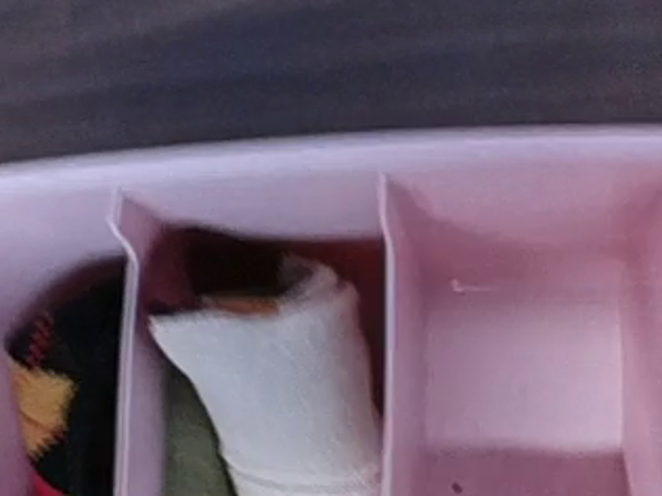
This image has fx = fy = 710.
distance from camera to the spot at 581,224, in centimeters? Around 17.0 centimeters.
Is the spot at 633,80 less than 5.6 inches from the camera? No
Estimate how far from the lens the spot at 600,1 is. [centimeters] 22.4 centimeters, roughly.
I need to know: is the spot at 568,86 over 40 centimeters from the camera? No
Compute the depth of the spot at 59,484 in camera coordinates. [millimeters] Looks like 187 millimeters.
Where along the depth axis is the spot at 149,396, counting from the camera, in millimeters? The spot at 149,396 sits about 173 millimeters away.
